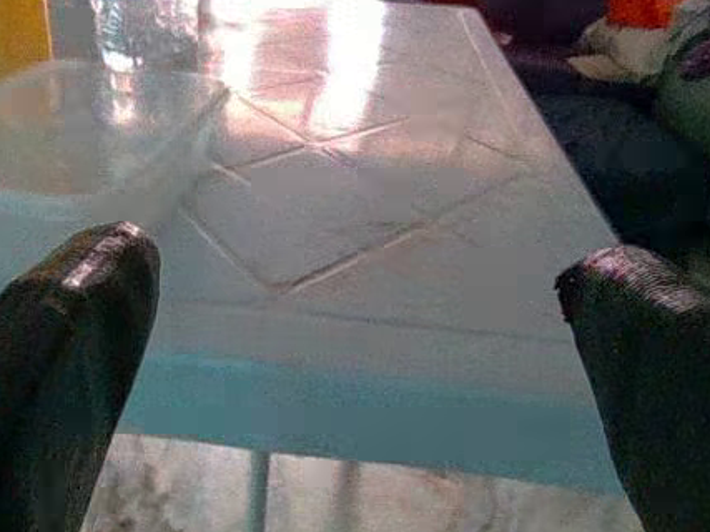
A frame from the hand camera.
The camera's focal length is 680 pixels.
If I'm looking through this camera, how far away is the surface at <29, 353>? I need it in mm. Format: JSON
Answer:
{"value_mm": 65}
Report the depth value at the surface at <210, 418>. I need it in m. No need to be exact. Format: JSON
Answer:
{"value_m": 0.23}
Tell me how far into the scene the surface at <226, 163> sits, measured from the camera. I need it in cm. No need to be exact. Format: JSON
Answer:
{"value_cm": 36}
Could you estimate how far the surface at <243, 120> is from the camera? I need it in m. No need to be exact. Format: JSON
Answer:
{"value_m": 0.42}
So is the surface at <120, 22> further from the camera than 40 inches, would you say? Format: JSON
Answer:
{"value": false}
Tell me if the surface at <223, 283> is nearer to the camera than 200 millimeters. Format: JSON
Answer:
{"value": false}
